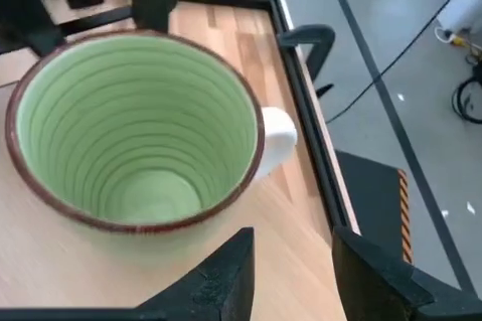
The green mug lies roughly 11.3 cm from the fingertips.
